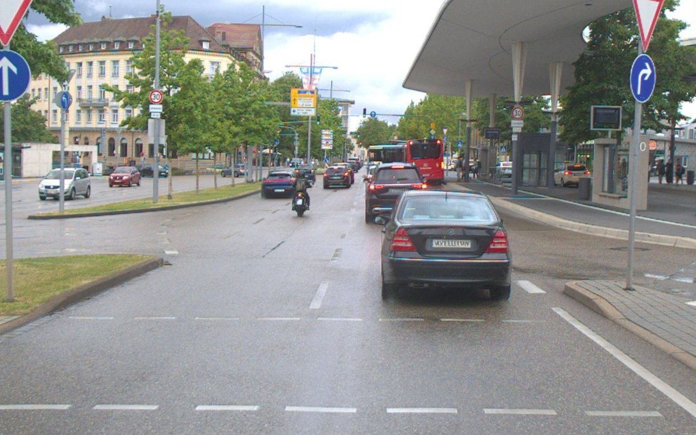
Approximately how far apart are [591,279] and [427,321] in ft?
12.2

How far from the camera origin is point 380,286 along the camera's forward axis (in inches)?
522

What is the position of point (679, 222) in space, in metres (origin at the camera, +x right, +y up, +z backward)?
(8.68, -0.12, -24.36)

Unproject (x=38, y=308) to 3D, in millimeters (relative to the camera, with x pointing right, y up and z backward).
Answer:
(-3613, -1010, -10953)

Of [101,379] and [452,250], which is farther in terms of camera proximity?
[452,250]

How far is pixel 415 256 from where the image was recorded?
1111cm

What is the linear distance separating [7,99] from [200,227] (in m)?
15.5

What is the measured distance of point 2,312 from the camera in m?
10.8

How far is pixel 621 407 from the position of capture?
251 inches

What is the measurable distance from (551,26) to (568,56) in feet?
40.9

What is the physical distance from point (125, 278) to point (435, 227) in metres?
5.43

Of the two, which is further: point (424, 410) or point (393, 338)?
point (393, 338)

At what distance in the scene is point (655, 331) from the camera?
9.24 metres

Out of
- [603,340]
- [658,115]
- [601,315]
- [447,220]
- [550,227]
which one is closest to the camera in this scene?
[603,340]

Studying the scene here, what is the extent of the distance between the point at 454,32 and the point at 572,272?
32125 millimetres

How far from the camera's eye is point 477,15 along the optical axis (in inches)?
1551

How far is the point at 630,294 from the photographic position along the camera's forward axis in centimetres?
1142

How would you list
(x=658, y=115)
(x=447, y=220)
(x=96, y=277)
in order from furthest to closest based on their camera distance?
1. (x=658, y=115)
2. (x=96, y=277)
3. (x=447, y=220)

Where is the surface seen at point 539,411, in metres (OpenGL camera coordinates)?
(1.30, -1.25, -6.37)

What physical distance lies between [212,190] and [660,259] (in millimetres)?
37994

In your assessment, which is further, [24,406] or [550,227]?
[550,227]

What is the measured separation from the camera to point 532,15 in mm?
37769

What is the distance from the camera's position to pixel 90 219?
30510 millimetres
